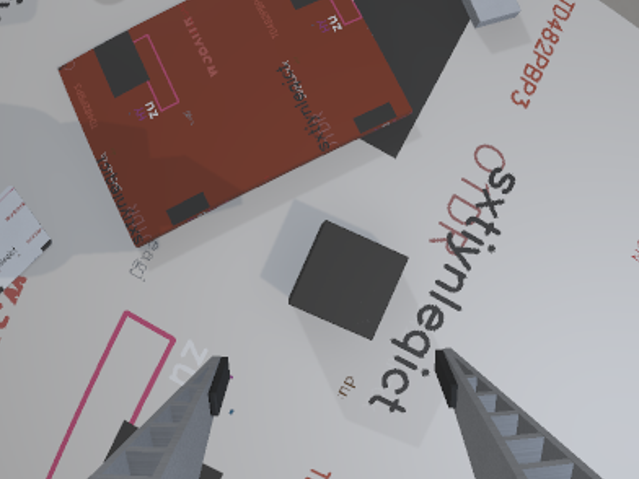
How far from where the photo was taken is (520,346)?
397 mm

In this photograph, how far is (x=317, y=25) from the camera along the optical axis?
383mm

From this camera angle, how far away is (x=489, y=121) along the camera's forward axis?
39.9cm

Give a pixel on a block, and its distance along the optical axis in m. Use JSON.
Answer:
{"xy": [491, 4], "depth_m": 0.386}

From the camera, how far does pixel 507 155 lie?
0.399 meters

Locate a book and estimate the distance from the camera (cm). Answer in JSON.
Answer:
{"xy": [230, 92], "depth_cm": 38.0}

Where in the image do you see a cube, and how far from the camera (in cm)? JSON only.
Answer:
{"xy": [348, 279], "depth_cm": 34.0}

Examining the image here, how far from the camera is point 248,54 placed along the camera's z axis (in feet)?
1.250
